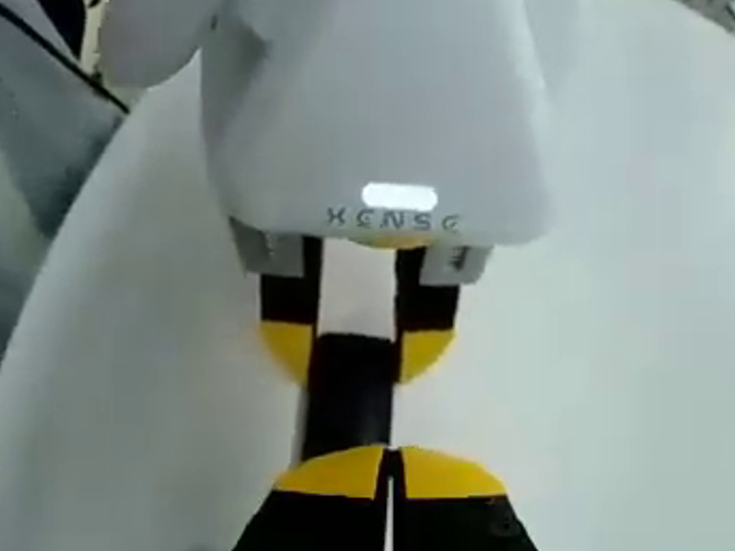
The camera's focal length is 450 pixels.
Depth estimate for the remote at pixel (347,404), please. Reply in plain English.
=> Estimated at 19.2 centimetres.
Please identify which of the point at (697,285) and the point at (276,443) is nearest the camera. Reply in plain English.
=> the point at (276,443)
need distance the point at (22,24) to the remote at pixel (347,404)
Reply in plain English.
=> It comes to 26.3 centimetres.
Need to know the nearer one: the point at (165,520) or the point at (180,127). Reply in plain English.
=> The closer one is the point at (165,520).
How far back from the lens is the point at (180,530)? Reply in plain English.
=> Its depth is about 17.2 centimetres.
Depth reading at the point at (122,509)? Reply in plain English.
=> The camera is 17.0 centimetres from the point at (122,509).
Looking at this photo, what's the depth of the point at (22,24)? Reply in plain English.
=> 16.4 centimetres from the camera.
